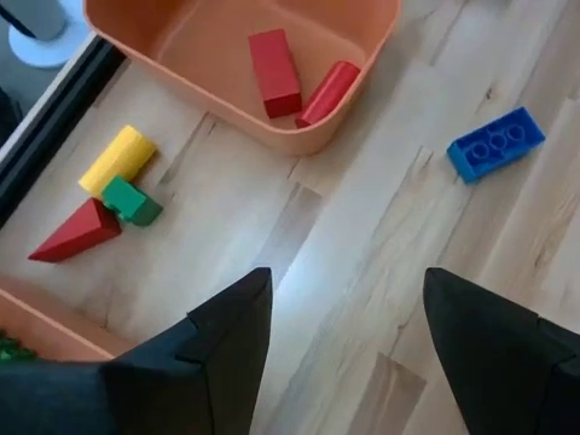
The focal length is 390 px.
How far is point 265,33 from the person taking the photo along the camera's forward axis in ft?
1.048

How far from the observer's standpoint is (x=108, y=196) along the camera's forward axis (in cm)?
30.3

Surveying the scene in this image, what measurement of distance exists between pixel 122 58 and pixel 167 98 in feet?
0.192

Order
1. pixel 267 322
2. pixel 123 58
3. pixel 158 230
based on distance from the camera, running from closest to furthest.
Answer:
pixel 267 322 < pixel 158 230 < pixel 123 58

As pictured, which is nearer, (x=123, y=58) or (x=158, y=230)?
(x=158, y=230)

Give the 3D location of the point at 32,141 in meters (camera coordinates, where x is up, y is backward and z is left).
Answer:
(0.063, -0.338, 0.216)

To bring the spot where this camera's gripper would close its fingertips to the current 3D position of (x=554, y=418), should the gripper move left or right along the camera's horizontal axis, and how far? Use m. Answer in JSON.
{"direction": "right", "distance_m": 0.023}

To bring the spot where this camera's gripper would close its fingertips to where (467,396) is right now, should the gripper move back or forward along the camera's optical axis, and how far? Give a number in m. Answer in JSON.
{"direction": "back", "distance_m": 0.028}

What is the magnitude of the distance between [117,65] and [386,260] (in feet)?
0.957

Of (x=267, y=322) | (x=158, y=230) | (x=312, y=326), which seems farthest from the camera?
(x=158, y=230)

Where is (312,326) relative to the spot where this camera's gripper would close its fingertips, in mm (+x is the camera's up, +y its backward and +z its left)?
(-63, -188, -1)

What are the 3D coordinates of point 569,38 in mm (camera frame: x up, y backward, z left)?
(158, -328, -246)

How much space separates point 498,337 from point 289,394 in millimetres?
247

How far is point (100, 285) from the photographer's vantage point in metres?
0.319

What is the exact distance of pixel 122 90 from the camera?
1.171ft

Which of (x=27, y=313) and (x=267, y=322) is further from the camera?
(x=27, y=313)

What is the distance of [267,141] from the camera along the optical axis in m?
0.303

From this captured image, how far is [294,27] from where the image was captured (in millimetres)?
350

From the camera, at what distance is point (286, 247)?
1.023 ft

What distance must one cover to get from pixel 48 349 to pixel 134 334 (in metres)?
0.066

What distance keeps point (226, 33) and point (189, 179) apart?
0.139m

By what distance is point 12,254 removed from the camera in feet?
1.087

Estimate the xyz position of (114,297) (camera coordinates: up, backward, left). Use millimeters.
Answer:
(-64, -316, 139)

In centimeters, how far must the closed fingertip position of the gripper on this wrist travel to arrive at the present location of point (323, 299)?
19.6

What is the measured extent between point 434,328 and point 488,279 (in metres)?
0.228

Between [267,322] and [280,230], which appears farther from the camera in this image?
[280,230]

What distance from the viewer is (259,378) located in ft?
0.306
